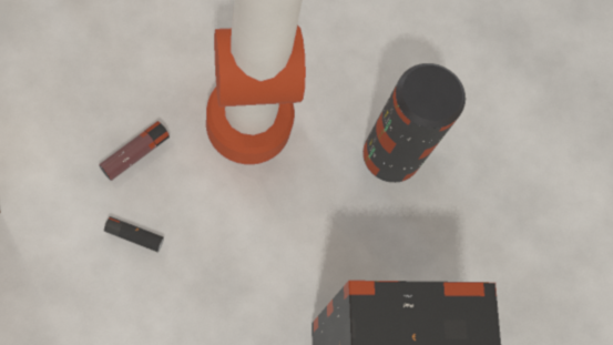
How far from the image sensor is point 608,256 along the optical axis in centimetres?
75.2

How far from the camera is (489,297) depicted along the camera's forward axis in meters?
0.542

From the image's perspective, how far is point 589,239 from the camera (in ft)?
2.478

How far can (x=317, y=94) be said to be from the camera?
0.768 m

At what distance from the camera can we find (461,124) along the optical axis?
2.548 ft

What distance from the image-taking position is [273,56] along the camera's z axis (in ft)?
1.917

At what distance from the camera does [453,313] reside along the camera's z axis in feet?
1.758

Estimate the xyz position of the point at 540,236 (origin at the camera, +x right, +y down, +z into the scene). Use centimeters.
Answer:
(20.5, 5.7, 75.0)

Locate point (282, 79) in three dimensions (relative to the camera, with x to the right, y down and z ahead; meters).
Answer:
(-0.018, -0.068, 0.616)

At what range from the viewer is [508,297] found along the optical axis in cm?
72.7

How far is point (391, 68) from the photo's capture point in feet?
2.582

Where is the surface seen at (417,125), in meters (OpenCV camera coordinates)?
(0.082, -0.034, 0.629)
